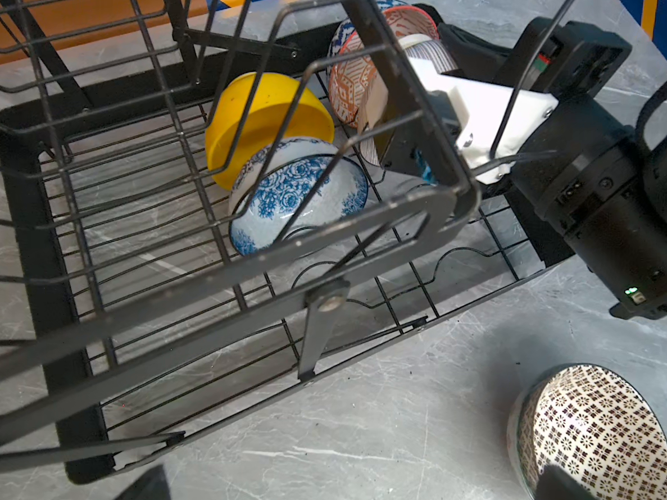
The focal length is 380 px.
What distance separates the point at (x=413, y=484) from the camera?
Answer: About 30 cm from the camera.
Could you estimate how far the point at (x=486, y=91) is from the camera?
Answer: 18 cm or so.
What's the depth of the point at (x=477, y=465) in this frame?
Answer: Roughly 31 cm.
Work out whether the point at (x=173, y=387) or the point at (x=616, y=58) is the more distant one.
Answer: The more distant is the point at (x=173, y=387).
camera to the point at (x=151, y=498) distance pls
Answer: Depth: 8 cm.
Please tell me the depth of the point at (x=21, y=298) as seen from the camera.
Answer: Roughly 34 cm from the viewpoint.
